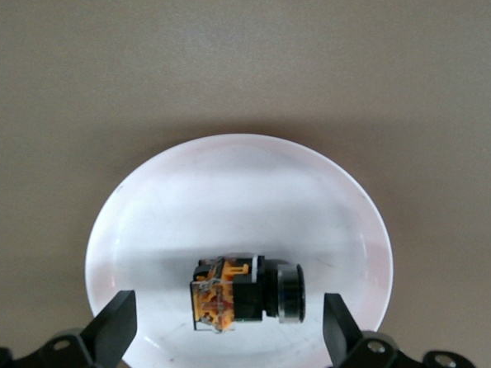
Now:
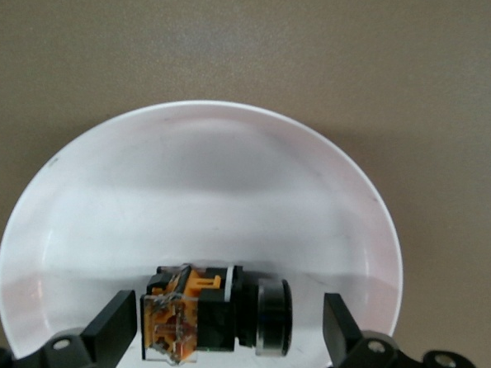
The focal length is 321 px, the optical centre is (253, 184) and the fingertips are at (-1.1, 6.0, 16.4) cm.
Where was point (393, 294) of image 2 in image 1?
[386, 273]
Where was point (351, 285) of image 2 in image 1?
[353, 264]
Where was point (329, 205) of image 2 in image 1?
[329, 203]
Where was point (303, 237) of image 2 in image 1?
[310, 229]
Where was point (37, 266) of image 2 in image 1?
[110, 265]
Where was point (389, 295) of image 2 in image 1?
[383, 273]
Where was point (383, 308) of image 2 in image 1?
[380, 282]
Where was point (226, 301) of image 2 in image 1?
[253, 282]
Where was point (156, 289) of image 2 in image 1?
[200, 276]
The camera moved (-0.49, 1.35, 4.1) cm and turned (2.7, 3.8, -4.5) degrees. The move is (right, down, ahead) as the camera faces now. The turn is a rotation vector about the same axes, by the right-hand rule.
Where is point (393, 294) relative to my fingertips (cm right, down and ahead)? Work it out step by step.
Match in image 1: (386, 273)
Lens distortion: small
Without the rotation = (386, 273) rotated by (-2.7, -3.8, 4.5) degrees = (356, 296)
Parallax in x = 356 − 393 = -37 px
Pixels from centre = 356 − 253 = 103 px
Depth = (focal length × move right − pixels from centre × move ahead) ÷ parallax = (321 × (-0.49) − 103 × 4.1) ÷ (-37) = (-157.29 − 422.3) ÷ (-37) = -579.59 ÷ (-37) = 15.7 cm
Right of the camera = (x − centre x) × depth ÷ focal length = (393 − 253) × 15.7 ÷ 321 = 6.8 cm
Down from the camera = (y − centre y) × depth ÷ focal length = (294 − 184) × 15.7 ÷ 321 = 5.4 cm
From the fingertips = (right, down, depth) − fingertips = (6.8, 5.4, 15.7) − (-1.1, 6.0, 16.4) = (7.9, -0.6, -0.7) cm
Is that point where the fingertips would close? no
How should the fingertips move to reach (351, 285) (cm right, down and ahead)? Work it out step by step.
Match in image 1: (353, 264)
Lens distortion: small
Without the rotation = (353, 264) rotated by (-2.7, -3.8, 4.5) degrees = (324, 285)
Parallax in x = 324 − 351 = -27 px
Pixels from centre = 324 − 253 = 71 px
Depth = (focal length × move right − pixels from centre × move ahead) ÷ parallax = (321 × (-0.49) − 71 × 4.1) ÷ (-27) = (-157.29 − 291.1) ÷ (-27) = -448.39 ÷ (-27) = 16.6 cm
Right of the camera = (x − centre x) × depth ÷ focal length = (351 − 253) × 16.6 ÷ 321 = 5.1 cm
Down from the camera = (y − centre y) × depth ÷ focal length = (285 − 184) × 16.6 ÷ 321 = 5.2 cm
From the fingertips = (right, down, depth) − fingertips = (5.1, 5.2, 16.6) − (-1.1, 6.0, 16.4) = (6.2, -0.8, 0.2) cm
Is that point where the fingertips would close? no
